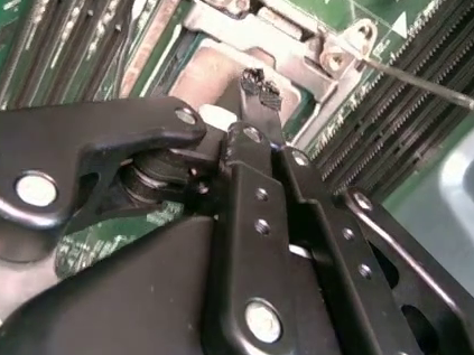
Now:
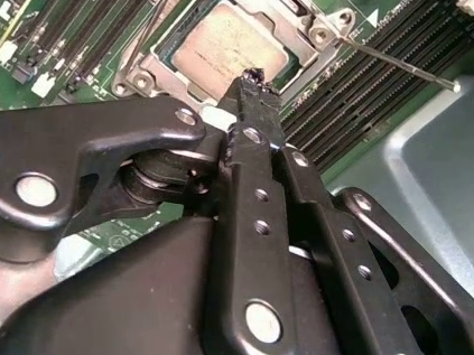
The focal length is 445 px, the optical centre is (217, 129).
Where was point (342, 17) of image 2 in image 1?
[360, 31]
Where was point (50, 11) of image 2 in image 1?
[6, 88]
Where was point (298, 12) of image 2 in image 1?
[302, 38]
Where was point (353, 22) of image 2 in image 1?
[375, 36]
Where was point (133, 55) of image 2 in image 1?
hidden
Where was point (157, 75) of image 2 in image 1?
hidden
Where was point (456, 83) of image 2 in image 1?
out of view
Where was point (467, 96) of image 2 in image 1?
out of view
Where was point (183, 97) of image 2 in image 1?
hidden
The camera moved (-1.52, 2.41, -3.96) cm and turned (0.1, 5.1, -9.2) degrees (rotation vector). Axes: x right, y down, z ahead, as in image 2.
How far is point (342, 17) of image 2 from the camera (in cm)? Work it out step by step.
Same point in image 1: (360, 31)
Lens distortion: small
Corrected for the turn = (360, 31) rotated by (-0.1, -5.1, 9.2) degrees = (331, 55)
Parallax in y = 55 - 17 = 38 px
Pixels from centre = 55 - 129 = -74 px
Depth = (focal length × move down - pixels from centre × move ahead) / parallax = (445 × 2.41 - (-74) × (-3.96)) / 38 = (1072.45 - 293.04) / 38 = 779.41 / 38 = 20.5 cm
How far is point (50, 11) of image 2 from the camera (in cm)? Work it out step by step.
Same point in image 1: (6, 88)
Lens distortion: small
Corrected for the turn = (6, 88) rotated by (-0.1, -5.1, 9.2) degrees = (-35, 49)
Parallax in x = -35 - 50 = -85 px
Pixels from centre = -35 - 217 = -252 px
Depth = (focal length × move right - pixels from centre × move ahead) / parallax = (445 × (-1.52) - (-252) × (-3.96)) / (-85) = (-676.4 - 997.92) / (-85) = -1674.32 / (-85) = 19.7 cm
